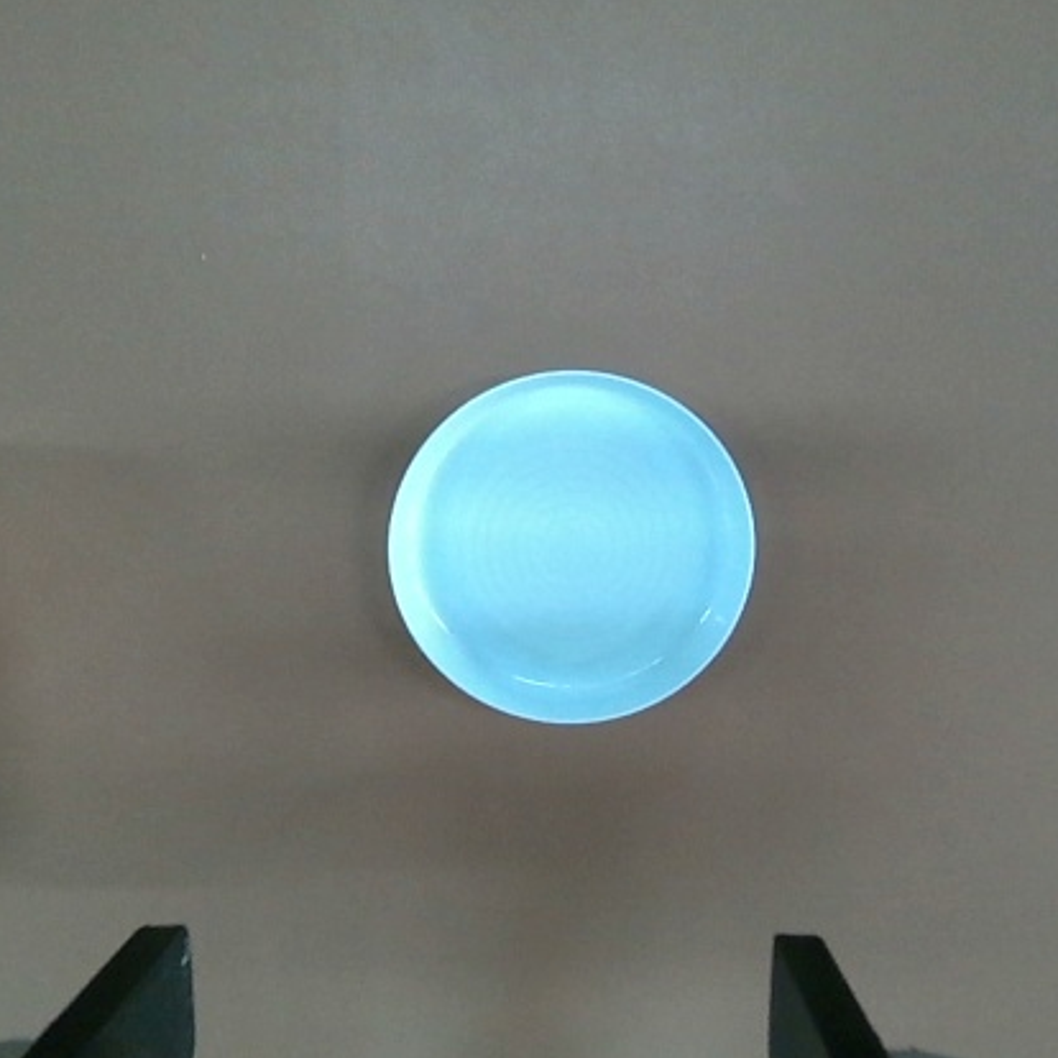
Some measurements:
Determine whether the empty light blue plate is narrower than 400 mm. Yes.
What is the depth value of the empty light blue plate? 513 mm.
